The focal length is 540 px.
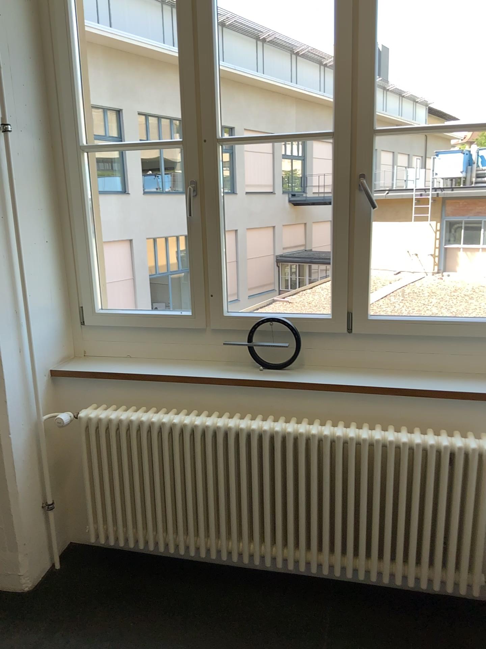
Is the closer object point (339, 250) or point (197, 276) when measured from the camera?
point (339, 250)

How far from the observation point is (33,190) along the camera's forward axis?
2.18m

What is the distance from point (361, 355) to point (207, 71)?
1.30 metres

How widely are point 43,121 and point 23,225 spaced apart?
0.52 meters

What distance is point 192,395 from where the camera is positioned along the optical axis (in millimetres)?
2262

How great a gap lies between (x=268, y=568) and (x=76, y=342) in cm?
132

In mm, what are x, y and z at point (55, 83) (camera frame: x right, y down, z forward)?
(-812, -1018, 2348)

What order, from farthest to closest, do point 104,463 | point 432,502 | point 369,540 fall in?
point 104,463, point 369,540, point 432,502

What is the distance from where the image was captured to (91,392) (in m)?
2.39

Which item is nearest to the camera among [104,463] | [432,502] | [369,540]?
[432,502]

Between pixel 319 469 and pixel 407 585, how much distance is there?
55 cm

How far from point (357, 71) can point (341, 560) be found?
184cm

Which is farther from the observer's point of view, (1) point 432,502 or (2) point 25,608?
(2) point 25,608

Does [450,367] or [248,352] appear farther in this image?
[248,352]

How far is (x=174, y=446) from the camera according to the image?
7.08 ft

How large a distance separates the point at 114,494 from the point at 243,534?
0.57 meters

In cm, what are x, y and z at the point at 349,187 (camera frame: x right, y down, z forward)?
(42, -50, 209)

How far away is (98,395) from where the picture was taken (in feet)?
7.81

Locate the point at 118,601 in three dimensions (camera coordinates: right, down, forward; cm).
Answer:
(-50, 115, 219)

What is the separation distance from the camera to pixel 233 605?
215 cm

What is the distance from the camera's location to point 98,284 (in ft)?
8.91

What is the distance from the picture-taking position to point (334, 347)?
7.46ft

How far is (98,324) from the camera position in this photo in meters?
2.50
